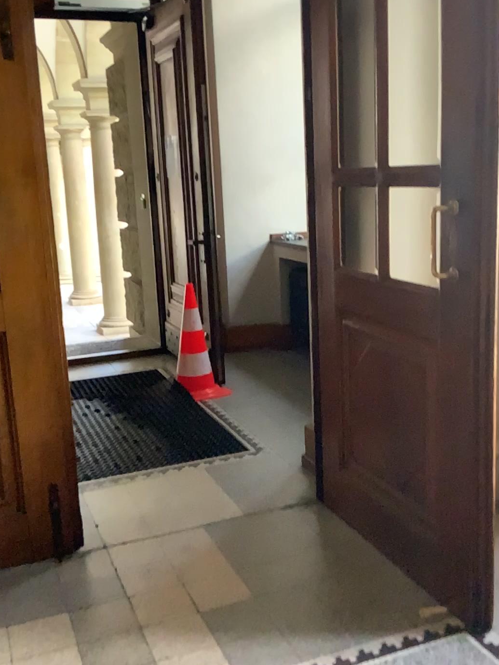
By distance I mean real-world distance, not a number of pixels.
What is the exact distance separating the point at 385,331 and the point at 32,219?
1.34 meters

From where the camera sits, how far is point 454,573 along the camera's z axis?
2.49 metres

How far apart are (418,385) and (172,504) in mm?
1413

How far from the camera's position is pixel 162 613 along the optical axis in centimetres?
258

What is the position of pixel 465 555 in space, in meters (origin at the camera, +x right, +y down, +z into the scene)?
(0.69, 0.72, 2.45)

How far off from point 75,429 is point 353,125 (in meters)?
2.52

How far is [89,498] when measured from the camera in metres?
3.56

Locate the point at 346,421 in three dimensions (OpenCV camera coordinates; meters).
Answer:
(0.40, 0.37, 3.13)

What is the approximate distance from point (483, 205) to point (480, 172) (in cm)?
10

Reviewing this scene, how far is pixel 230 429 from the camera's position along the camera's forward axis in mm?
4417

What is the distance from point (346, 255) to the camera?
9.97 ft

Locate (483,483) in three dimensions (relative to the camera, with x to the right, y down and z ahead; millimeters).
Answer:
(724, 466, 2351)

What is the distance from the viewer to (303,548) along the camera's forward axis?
298 cm

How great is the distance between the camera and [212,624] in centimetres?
250

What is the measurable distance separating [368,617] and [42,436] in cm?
135

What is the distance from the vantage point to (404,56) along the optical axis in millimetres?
2895

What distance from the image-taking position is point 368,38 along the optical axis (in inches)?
110
